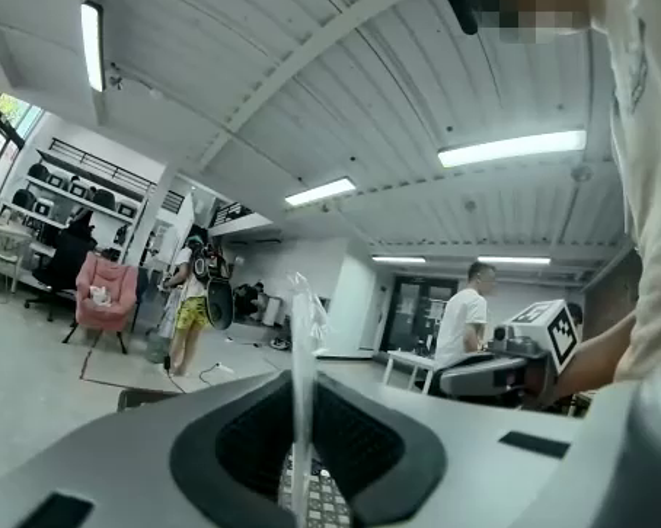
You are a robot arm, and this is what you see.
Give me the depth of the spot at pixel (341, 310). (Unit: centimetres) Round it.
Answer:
494 cm
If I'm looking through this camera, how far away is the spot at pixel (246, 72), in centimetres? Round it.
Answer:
158 cm
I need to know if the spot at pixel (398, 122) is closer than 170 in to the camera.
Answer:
yes
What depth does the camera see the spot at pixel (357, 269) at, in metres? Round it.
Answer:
5.23 m
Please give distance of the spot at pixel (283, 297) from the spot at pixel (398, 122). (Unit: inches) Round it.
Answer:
179 in
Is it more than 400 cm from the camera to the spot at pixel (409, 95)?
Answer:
no
